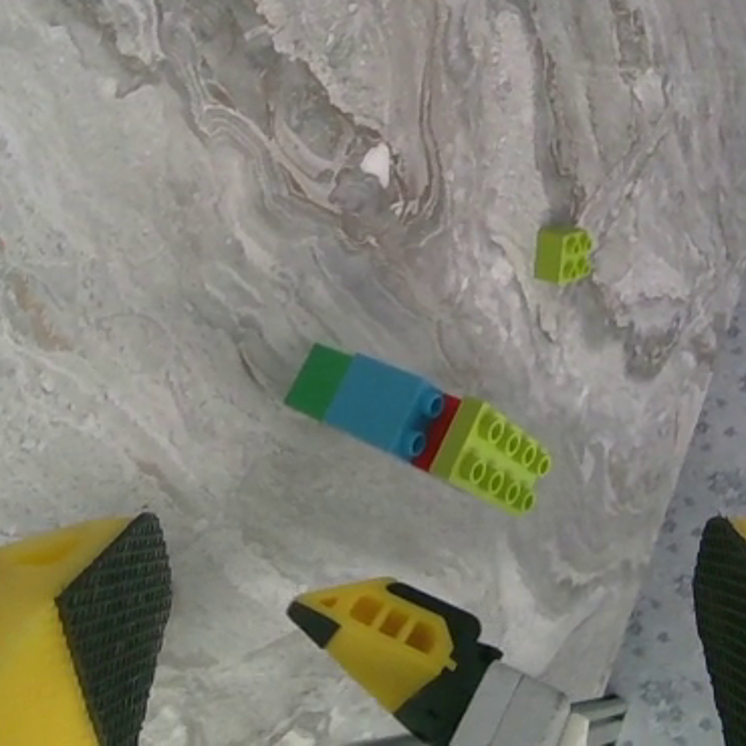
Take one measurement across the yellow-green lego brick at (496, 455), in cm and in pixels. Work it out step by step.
Real span ≈ 3.0 cm
Opposite edges: (478, 494), (512, 423)
Span in the image = sqrt((512 - 478)^2 + (494 - 423)^2) = 79 px
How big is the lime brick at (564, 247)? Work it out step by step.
Real span ≈ 3.4 cm
Opposite edges: (564, 228), (564, 283)
Span in the image = 283 - 228 = 55 px
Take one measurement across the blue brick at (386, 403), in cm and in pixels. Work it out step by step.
Real span ≈ 3.1 cm
Opposite edges: (368, 443), (402, 372)
Span in the image = sqrt((402 - 368)^2 + (443 - 372)^2) = 79 px
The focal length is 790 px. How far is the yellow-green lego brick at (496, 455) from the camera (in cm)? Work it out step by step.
Depth = focal length * real span / span in the image = 790 * 3.0 / 79 = 30.0 cm
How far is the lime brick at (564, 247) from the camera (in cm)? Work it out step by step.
Depth = focal length * real span / span in the image = 790 * 3.4 / 55 = 48.8 cm
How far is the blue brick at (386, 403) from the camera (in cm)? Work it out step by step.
Depth = focal length * real span / span in the image = 790 * 3.1 / 79 = 31.0 cm
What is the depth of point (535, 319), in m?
0.521
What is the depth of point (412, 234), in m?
0.406
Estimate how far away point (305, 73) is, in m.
0.330
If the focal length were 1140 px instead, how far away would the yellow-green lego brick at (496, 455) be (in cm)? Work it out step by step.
Depth = focal length * real span / span in the image = 1140 * 3.0 / 79 = 43.3 cm
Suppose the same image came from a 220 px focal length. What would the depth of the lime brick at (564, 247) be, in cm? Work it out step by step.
Depth = focal length * real span / span in the image = 220 * 3.4 / 55 = 13.6 cm
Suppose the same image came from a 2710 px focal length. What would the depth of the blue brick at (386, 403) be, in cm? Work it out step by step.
Depth = focal length * real span / span in the image = 2710 * 3.1 / 79 = 106.3 cm
